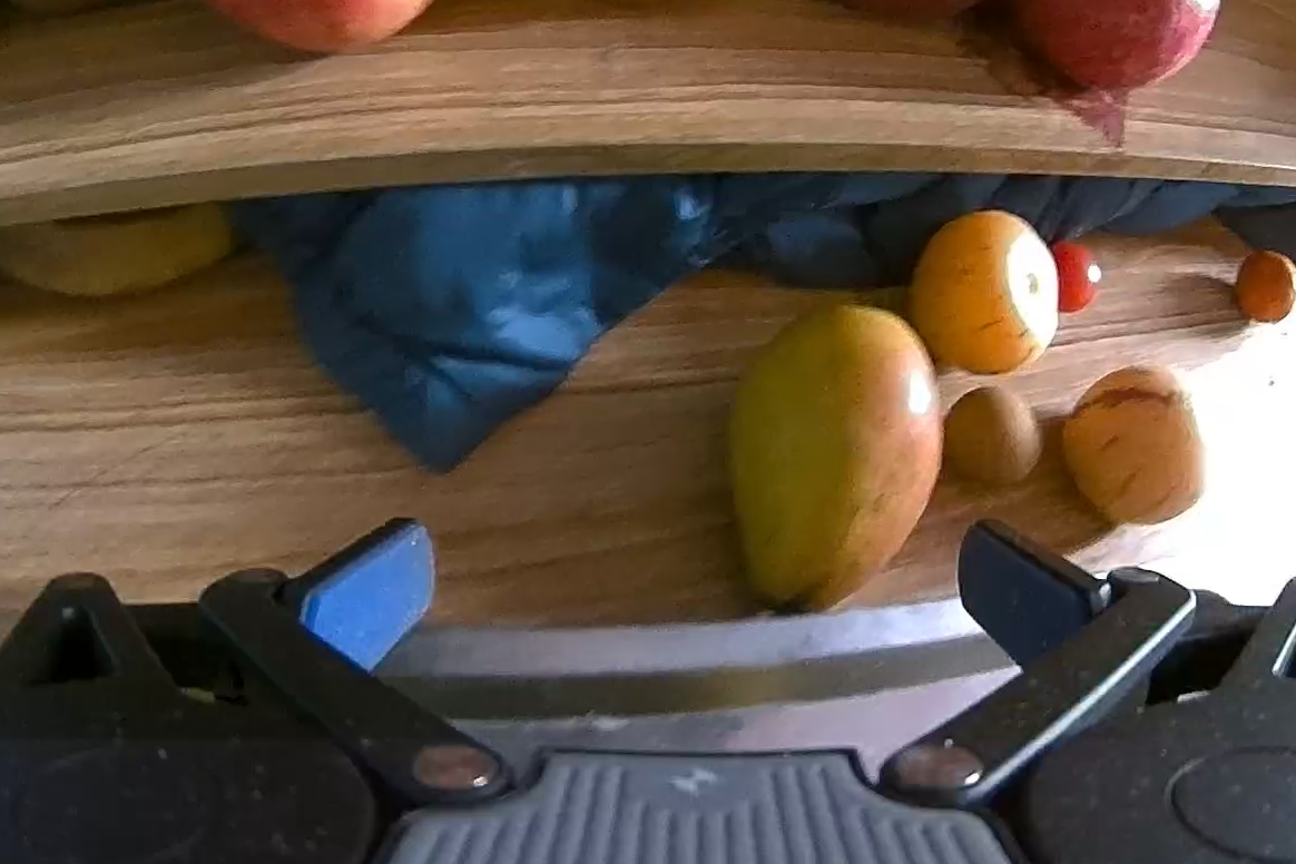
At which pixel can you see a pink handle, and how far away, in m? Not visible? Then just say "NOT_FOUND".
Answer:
NOT_FOUND
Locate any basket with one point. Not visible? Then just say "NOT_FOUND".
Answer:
NOT_FOUND
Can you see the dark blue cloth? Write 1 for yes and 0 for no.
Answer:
1
